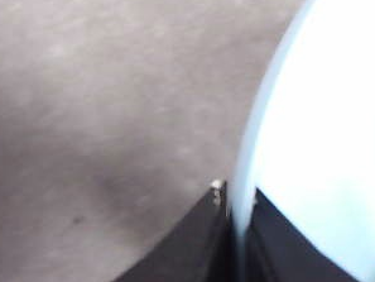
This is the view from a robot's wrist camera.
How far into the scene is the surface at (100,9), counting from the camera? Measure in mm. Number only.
372

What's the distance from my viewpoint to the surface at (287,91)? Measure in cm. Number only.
13.8

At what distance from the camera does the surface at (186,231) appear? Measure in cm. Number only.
10.5

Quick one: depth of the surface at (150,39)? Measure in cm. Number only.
36.9

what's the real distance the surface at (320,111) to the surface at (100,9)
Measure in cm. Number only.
24.9

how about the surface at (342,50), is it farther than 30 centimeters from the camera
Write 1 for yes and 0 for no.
0

